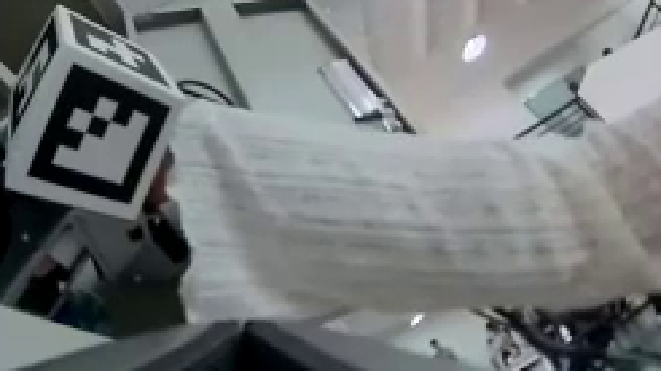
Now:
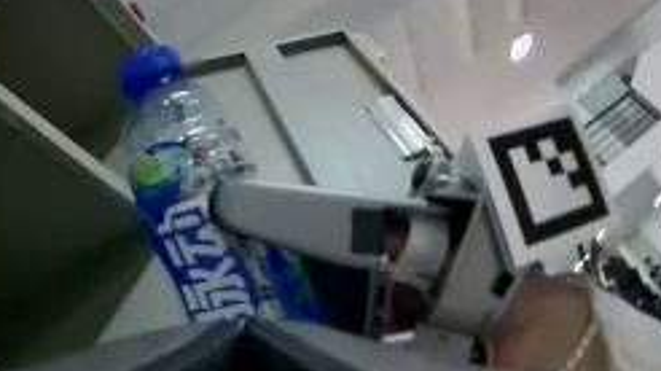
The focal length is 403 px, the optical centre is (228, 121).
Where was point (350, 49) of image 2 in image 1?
[308, 13]
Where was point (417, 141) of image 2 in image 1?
[369, 103]
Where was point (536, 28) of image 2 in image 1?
[490, 31]
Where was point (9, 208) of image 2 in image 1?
out of view
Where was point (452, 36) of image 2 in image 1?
[408, 30]
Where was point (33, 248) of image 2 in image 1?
out of view
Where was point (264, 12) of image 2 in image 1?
out of view
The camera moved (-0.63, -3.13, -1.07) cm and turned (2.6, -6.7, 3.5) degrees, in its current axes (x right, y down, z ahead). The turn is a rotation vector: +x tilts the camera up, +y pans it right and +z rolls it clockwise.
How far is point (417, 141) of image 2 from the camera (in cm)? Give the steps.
Same point in image 1: (369, 103)
Lens distortion: too large to triangulate
Depth by eye ≈ 40.2 cm
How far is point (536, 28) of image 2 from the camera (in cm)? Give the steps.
Same point in image 1: (490, 31)
Lens distortion: too large to triangulate
Depth by eye ≈ 469.4 cm
